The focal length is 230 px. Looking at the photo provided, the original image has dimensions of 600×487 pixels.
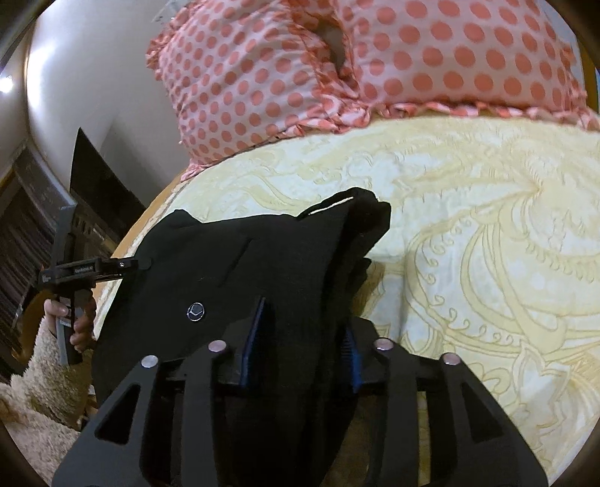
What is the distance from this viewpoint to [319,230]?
12.0cm

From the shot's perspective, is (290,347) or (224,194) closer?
(290,347)

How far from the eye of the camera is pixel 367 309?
0.397 ft

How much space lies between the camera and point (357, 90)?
1.043 feet

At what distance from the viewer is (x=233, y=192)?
32.0cm

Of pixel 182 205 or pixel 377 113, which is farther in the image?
pixel 182 205

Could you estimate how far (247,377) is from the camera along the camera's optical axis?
6.6cm

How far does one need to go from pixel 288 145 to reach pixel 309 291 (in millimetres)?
310

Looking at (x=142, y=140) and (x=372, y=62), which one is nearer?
(x=372, y=62)

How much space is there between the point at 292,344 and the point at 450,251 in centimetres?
10.4

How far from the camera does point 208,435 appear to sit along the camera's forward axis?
40 mm

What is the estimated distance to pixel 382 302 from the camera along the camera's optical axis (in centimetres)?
11.9

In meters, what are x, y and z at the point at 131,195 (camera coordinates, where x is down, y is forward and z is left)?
(-0.212, 0.790, 0.721)

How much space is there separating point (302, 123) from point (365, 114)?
0.339 ft

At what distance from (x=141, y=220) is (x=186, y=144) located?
0.880 ft

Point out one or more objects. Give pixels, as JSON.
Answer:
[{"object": "small round silver button", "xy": [195, 311]}]

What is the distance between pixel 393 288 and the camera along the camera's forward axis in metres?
0.121

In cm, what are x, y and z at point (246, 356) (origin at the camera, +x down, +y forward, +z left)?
(4.0, 7.5, 1.9)
